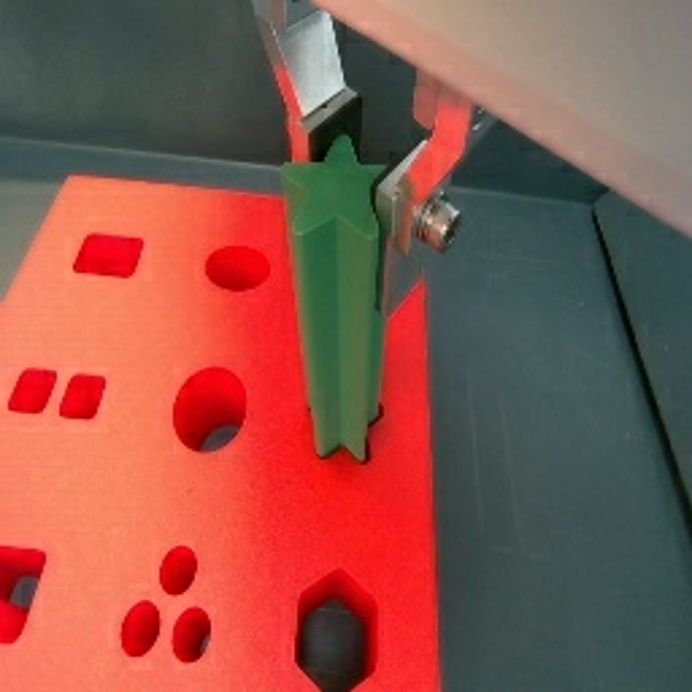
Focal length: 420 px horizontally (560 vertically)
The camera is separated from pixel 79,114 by 13.5 inches.
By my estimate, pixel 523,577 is 9.0 inches from the camera.
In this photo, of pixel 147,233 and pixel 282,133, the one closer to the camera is pixel 147,233.
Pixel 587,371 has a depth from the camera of 11.4 inches.
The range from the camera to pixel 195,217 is 10.2 inches.
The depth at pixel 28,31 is 12.1 inches.
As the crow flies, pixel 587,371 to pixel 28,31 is 17.4 inches.
